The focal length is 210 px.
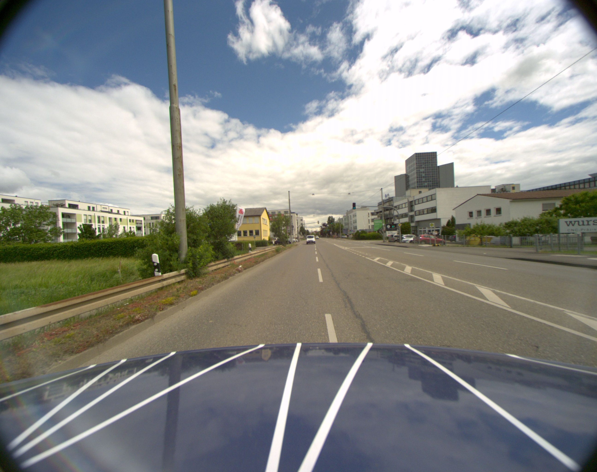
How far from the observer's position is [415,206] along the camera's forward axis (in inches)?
2652

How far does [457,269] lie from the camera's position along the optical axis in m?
9.21

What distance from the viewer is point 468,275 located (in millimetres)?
7987

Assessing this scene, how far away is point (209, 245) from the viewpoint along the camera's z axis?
29.6 ft

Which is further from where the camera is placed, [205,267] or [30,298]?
[30,298]

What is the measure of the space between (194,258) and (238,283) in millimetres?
1972

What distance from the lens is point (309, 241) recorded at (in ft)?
156

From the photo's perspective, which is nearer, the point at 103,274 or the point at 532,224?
the point at 103,274

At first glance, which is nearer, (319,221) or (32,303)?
(32,303)

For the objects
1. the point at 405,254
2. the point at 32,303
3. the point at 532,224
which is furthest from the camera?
the point at 532,224

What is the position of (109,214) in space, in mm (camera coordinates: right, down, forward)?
(-63275, -7765, 69908)

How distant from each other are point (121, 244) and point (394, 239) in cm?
4494

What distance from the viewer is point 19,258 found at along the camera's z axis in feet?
111

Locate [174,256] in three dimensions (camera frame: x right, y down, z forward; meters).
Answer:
(-3.87, 0.56, 6.45)

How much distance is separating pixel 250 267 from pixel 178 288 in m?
4.67

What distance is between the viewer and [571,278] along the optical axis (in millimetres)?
7197

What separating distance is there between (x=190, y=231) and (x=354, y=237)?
205ft

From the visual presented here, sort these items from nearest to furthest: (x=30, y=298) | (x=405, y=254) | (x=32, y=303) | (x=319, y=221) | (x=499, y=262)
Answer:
1. (x=32, y=303)
2. (x=30, y=298)
3. (x=499, y=262)
4. (x=405, y=254)
5. (x=319, y=221)

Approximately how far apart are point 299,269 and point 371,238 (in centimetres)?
4977

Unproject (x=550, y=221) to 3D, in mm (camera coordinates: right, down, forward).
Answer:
(26743, -1845, 22385)

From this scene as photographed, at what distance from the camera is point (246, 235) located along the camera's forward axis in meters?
67.4

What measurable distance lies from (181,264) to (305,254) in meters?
14.1

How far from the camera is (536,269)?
8877mm
